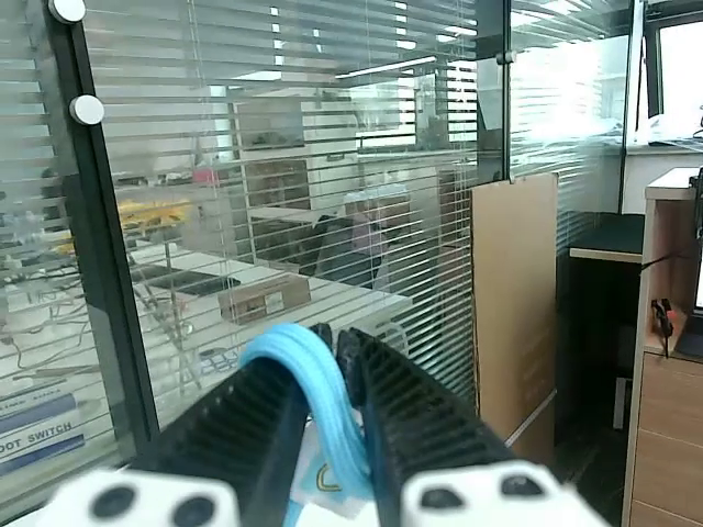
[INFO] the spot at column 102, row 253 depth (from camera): 64.4 cm
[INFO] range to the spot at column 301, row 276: 90.3 cm
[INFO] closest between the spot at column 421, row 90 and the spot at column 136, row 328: The spot at column 136, row 328
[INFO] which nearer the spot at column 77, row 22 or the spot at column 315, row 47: The spot at column 77, row 22
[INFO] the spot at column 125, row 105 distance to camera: 65.2 cm
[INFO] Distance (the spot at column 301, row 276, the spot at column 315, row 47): 40.5 cm
